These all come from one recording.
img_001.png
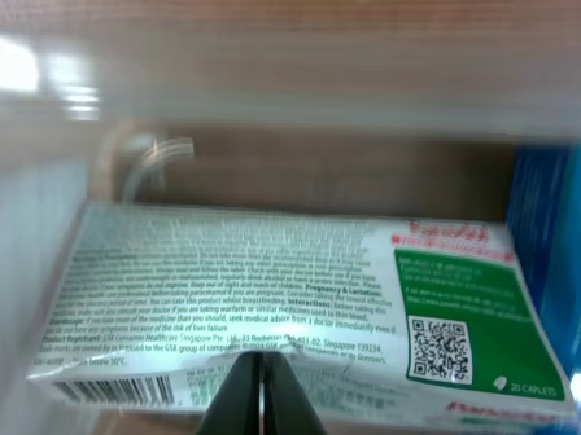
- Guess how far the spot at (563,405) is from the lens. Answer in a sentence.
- The camera sees the spot at (563,405) at a depth of 9 cm.
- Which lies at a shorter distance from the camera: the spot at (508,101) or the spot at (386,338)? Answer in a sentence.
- For the spot at (508,101) versus the spot at (386,338), closer to the camera is the spot at (386,338).
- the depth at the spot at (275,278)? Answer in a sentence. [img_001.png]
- The distance from the camera to the spot at (275,278) is 10 cm.
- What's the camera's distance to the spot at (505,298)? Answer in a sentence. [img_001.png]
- Relative to the camera, the spot at (505,298) sits at a depth of 10 cm.
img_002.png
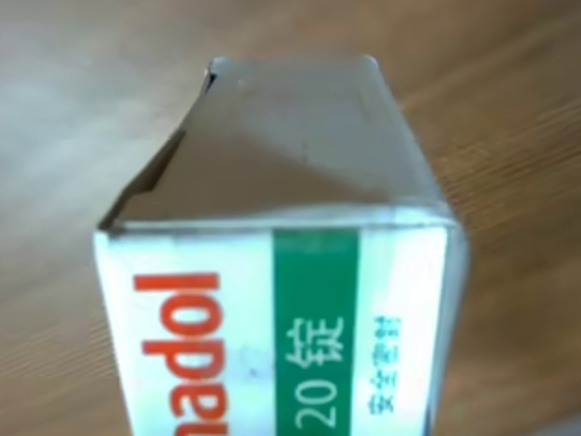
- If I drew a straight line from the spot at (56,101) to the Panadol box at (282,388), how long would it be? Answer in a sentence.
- The actual distance between the spot at (56,101) and the Panadol box at (282,388) is close to 19 cm.
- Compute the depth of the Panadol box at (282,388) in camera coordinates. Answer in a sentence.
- From the lens, the Panadol box at (282,388) is about 5 cm away.
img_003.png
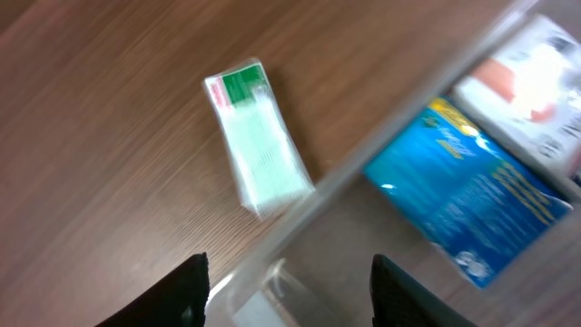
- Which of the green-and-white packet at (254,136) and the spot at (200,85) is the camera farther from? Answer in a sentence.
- Between the green-and-white packet at (254,136) and the spot at (200,85), the more distant from the lens is the spot at (200,85).
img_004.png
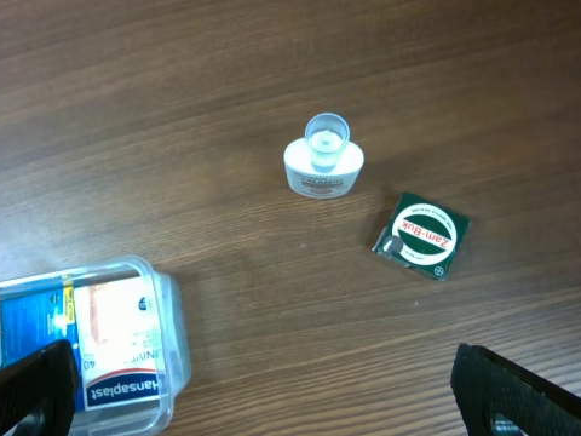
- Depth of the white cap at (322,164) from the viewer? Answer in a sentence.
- Measured from the camera, the white cap at (322,164) is 29 cm away.
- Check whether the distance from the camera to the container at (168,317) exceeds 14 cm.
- Yes.
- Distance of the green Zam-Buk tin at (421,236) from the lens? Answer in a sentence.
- From the viewpoint of this photo, the green Zam-Buk tin at (421,236) is 36 cm away.
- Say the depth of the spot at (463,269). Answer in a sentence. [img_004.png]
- The spot at (463,269) appears at a camera distance of 38 cm.
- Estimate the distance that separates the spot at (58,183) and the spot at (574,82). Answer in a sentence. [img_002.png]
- Going straight from the spot at (58,183) to the spot at (574,82) covers 17 cm.
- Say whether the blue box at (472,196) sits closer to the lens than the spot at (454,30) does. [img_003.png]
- Yes.
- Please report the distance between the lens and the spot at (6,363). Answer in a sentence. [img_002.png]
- Seen from the camera, the spot at (6,363) lies at a depth of 24 cm.
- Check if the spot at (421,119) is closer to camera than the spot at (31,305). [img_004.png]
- No.
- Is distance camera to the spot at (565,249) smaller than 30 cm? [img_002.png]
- Yes.
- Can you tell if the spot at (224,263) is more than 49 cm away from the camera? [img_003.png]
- No.
